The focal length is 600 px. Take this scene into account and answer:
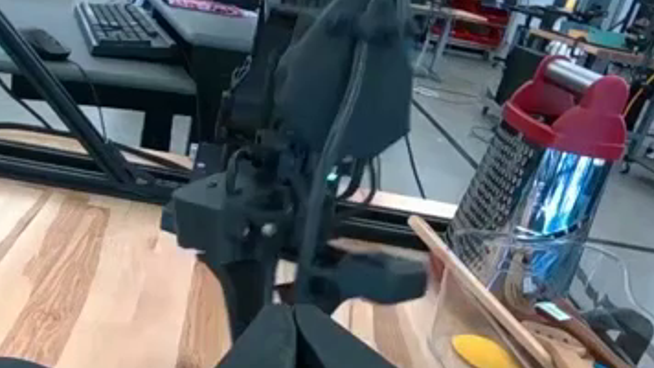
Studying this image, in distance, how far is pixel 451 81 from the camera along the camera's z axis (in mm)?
5678

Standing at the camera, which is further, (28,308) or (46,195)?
(46,195)

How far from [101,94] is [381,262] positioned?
0.777 meters

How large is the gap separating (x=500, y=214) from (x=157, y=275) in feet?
1.135

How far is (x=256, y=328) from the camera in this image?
8.8 cm

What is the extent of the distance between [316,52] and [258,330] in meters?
0.212

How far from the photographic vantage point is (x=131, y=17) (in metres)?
1.260

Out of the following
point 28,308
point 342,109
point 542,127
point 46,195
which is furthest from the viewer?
point 46,195

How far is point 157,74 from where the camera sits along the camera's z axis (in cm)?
101.2

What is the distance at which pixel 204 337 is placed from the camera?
491mm

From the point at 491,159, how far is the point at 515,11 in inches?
195.36

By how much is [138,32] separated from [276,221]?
928 mm

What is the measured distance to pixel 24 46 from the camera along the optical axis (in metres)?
0.620

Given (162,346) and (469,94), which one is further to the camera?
(469,94)

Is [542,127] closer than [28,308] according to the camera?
No

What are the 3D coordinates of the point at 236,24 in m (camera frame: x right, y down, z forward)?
(-0.176, -0.303, 1.151)

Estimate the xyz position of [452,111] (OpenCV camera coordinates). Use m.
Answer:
(1.026, -0.597, 5.264)

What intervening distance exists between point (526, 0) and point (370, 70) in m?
5.465

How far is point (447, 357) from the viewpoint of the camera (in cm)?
55.9

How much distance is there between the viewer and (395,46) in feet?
0.966

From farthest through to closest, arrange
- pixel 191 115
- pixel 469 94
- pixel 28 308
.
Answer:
pixel 469 94 > pixel 191 115 > pixel 28 308

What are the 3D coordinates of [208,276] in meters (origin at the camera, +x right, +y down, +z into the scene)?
(-0.118, 0.092, 0.582)

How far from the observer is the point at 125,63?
1.032 metres
